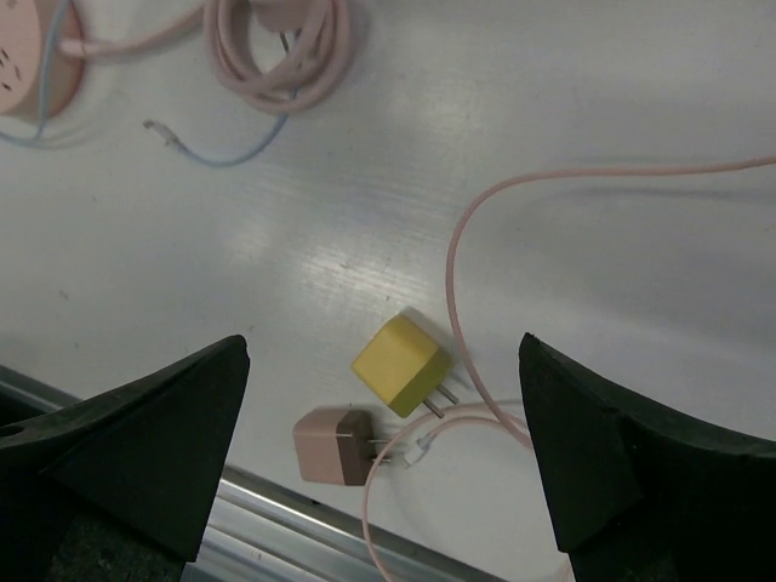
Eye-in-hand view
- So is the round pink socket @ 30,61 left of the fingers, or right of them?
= left
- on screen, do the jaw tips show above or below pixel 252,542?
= above
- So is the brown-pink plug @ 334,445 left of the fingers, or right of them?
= left
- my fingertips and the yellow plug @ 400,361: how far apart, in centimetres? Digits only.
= 12.0
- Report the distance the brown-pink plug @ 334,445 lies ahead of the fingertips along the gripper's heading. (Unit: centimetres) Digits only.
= 3.1
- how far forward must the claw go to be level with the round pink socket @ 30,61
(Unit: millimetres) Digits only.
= 216
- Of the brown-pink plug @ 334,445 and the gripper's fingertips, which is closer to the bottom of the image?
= the brown-pink plug @ 334,445
